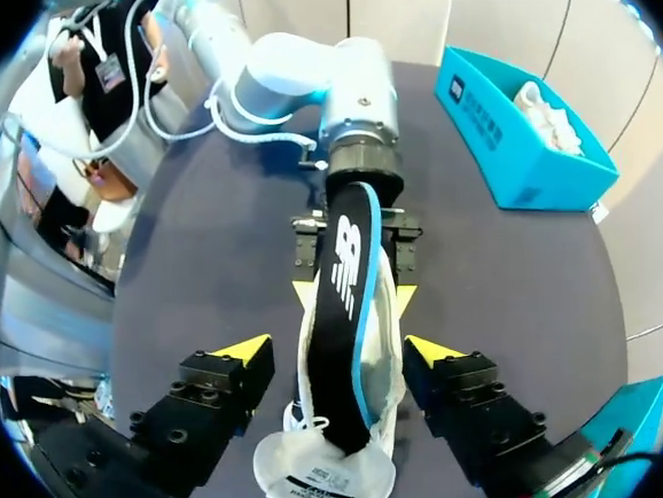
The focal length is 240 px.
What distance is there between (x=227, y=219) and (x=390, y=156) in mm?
252

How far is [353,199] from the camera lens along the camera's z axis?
0.153 metres

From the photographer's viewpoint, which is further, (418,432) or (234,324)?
(234,324)

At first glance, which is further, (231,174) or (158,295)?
(231,174)

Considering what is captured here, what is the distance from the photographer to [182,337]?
0.846 feet

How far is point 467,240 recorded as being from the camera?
0.293m

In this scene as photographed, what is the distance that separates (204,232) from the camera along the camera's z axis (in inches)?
12.78

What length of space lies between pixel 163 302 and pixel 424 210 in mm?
396

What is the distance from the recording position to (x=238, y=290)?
11.14 inches

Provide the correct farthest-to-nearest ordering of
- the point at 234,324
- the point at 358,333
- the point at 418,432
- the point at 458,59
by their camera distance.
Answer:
the point at 458,59
the point at 234,324
the point at 418,432
the point at 358,333

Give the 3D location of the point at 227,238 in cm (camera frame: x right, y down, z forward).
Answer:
(-14.6, -1.5, 31.7)

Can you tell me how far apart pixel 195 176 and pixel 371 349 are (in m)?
0.408

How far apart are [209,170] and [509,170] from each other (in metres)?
0.498

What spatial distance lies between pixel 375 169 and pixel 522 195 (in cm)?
27.5

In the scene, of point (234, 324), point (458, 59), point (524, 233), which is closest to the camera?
point (234, 324)

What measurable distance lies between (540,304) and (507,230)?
12.6cm

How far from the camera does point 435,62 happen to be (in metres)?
1.233

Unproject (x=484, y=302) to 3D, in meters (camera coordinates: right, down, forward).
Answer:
(0.192, 0.067, 0.255)

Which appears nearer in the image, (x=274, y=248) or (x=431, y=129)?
(x=274, y=248)

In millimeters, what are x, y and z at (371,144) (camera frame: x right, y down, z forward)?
(32, -87, 184)

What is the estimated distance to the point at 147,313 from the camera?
0.273 meters

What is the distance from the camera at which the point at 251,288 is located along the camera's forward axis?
0.930ft

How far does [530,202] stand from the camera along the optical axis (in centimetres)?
29.1
